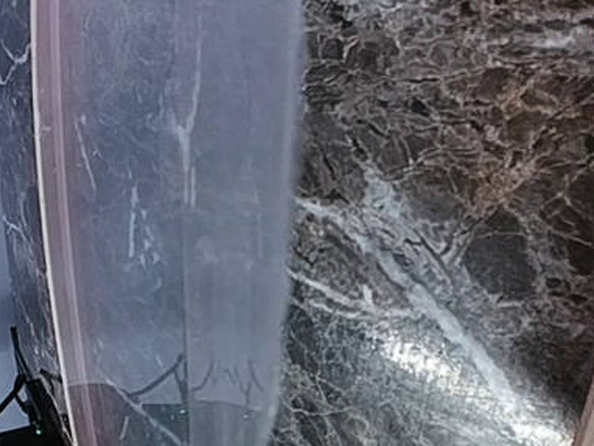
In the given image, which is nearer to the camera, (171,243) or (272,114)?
(272,114)

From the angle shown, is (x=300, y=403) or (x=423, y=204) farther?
(x=300, y=403)

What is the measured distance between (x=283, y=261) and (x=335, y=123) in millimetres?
45

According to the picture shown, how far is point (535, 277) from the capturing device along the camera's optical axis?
94 mm

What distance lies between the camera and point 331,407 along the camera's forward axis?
146 millimetres

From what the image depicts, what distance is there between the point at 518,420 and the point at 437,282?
34 millimetres

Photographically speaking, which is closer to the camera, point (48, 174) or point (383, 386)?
point (383, 386)

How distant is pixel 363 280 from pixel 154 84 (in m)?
0.12

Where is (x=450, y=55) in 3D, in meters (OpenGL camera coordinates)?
(0.031, 0.034, -0.101)

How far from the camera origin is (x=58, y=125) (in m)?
0.30

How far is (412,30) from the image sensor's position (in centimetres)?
10.7

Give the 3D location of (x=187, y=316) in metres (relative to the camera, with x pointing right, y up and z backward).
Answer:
(-0.044, -0.037, -0.208)

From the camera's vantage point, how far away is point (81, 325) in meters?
0.34

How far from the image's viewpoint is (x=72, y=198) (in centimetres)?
30.8

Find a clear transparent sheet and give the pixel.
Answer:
(164, 174)

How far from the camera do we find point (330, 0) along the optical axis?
12.4cm

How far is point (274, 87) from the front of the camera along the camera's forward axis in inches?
5.69

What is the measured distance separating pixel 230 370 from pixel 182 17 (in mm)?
128
